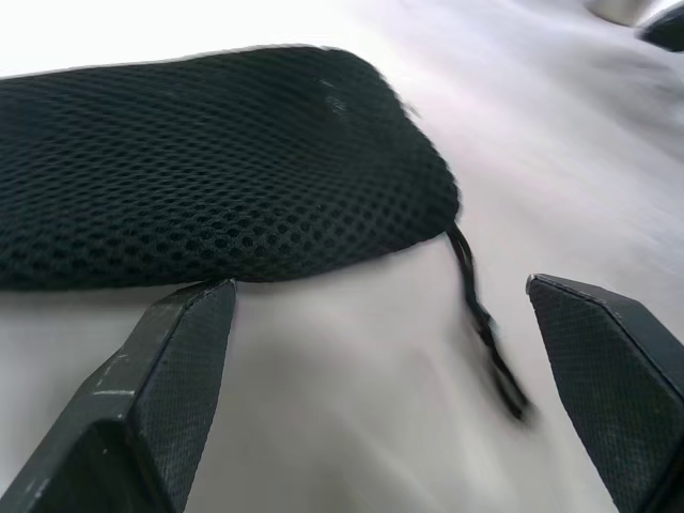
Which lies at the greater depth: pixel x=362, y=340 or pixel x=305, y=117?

pixel x=305, y=117

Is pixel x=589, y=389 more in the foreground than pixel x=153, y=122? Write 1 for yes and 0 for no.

1

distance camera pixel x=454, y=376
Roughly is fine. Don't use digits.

eleven centimetres

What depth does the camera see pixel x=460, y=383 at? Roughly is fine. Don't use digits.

eleven centimetres

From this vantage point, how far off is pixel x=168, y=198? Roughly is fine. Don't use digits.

ten centimetres

